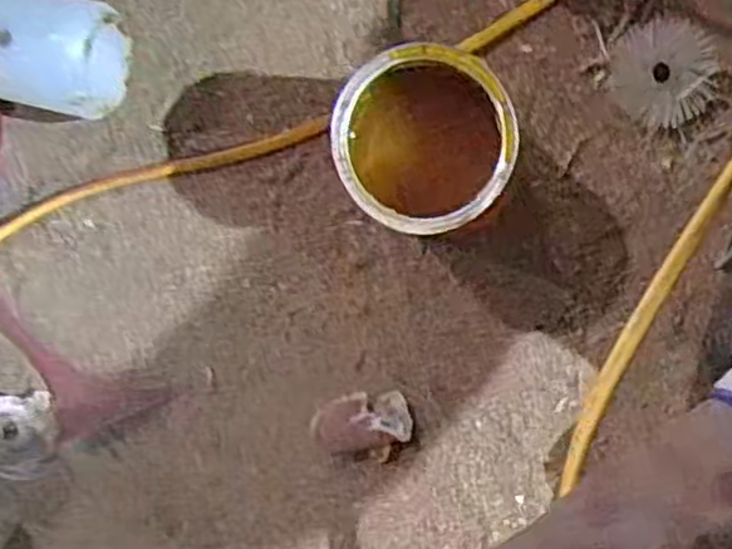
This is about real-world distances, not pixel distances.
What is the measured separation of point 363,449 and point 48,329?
172 millimetres

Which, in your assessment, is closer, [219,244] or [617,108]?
[617,108]

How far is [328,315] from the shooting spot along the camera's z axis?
422mm

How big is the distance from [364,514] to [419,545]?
0.103ft

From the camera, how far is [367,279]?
42.1 centimetres

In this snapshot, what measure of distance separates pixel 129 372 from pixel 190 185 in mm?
98

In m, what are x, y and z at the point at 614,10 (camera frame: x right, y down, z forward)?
(0.118, -0.125, 0.394)

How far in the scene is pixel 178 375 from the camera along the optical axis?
435mm

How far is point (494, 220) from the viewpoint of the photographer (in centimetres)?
40.8

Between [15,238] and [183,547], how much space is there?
0.176m

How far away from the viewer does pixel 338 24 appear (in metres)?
0.426

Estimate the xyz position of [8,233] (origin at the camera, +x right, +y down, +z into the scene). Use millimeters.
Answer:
(-176, -20, 453)

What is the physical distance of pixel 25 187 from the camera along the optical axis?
456 mm

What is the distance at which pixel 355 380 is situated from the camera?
0.417 m

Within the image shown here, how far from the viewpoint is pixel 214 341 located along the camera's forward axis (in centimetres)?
43.5

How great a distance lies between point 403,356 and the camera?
1.362 feet

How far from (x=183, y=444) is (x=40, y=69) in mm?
184

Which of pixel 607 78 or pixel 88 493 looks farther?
pixel 88 493

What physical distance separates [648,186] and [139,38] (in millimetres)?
262

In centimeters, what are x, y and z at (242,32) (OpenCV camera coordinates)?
(-5.9, -12.0, 44.0)
